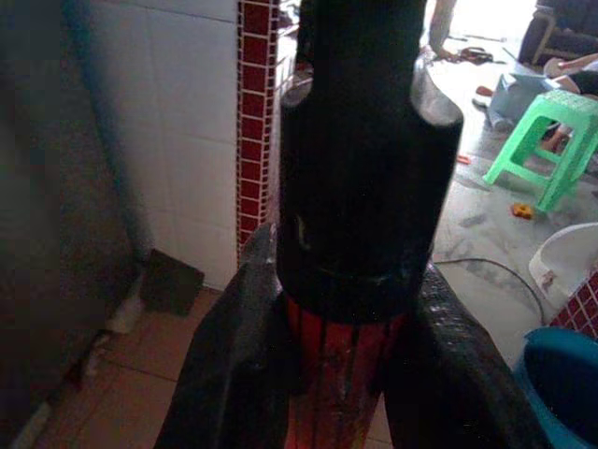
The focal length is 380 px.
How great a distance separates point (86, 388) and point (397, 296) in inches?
40.06

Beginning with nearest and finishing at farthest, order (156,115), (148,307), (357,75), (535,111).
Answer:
(357,75), (156,115), (148,307), (535,111)

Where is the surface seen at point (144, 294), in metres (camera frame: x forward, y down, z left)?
(1.025, 0.184, 0.424)

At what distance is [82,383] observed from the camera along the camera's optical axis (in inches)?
34.33

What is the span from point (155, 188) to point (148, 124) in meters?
0.167

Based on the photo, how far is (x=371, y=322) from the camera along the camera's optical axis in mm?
61

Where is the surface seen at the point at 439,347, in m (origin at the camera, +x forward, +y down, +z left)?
(0.058, 0.019, -0.021)

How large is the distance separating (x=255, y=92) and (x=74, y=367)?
753 millimetres

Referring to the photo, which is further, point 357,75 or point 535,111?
point 535,111

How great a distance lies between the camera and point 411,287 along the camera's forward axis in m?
0.061

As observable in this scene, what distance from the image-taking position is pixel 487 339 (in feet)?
0.202

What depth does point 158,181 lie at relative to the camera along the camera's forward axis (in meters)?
0.911

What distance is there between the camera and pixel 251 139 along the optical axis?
766 millimetres

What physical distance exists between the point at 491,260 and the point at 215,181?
97.6cm

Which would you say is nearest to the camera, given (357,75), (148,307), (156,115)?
(357,75)

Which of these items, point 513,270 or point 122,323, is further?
point 513,270

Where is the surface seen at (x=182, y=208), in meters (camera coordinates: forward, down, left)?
(0.943, -0.043, 0.295)

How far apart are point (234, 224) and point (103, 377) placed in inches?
18.35

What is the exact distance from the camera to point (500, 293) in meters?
1.189

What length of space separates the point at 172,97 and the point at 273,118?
206mm

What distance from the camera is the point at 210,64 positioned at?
70.0 cm

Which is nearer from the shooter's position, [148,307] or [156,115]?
[156,115]

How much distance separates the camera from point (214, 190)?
88.4 cm
